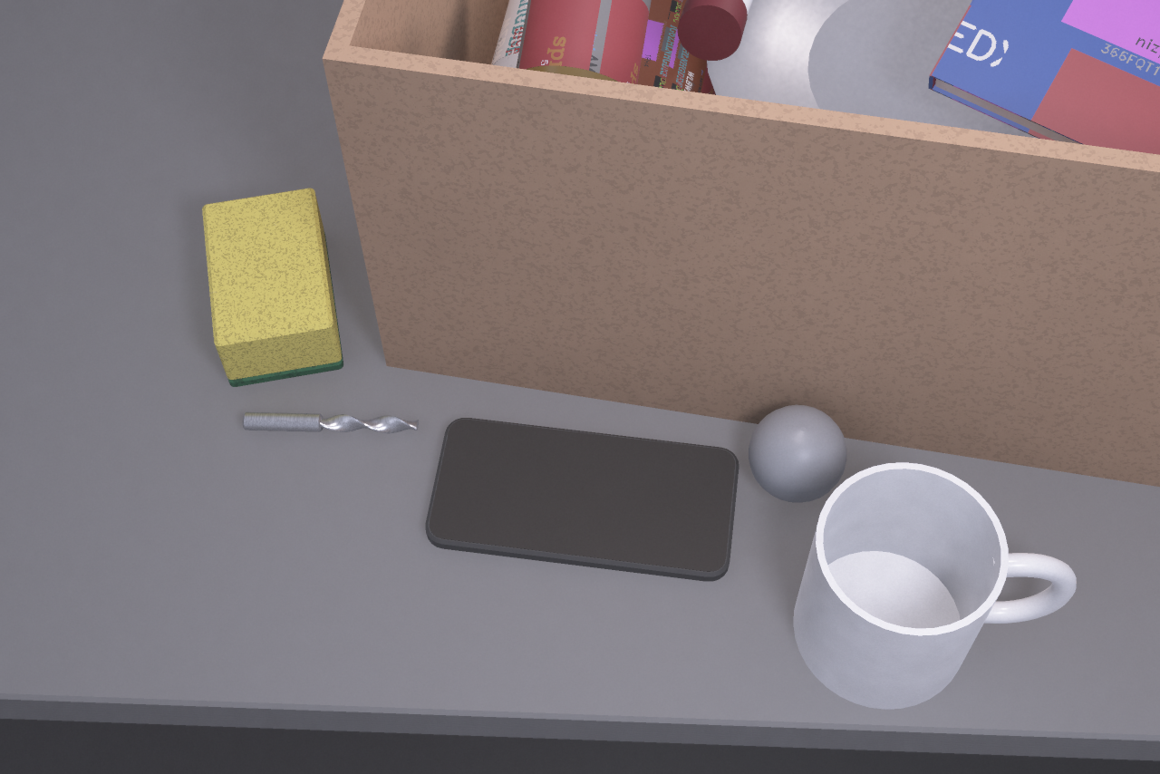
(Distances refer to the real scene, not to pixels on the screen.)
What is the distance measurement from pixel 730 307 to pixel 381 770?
3.449 ft

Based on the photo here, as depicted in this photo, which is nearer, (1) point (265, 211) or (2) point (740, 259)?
(2) point (740, 259)

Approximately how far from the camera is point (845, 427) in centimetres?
75.0

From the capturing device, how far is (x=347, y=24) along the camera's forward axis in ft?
1.98

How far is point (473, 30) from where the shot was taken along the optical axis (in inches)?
32.48

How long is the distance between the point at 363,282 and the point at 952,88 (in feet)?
1.03

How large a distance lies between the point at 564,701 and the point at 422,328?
19.1 cm

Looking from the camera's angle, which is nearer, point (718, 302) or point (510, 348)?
point (718, 302)

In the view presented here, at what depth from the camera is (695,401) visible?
75.5 cm

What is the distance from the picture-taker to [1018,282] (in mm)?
632

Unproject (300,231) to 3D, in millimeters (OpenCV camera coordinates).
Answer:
(-141, -78, 777)

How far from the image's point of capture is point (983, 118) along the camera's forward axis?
0.77 metres

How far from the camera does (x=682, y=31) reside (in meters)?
0.71

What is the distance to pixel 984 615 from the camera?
2.051 ft

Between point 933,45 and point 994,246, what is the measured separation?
22.1cm

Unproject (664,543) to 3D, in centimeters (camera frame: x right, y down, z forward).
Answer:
(4.0, 7.3, 71.9)

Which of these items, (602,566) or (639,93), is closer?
(639,93)
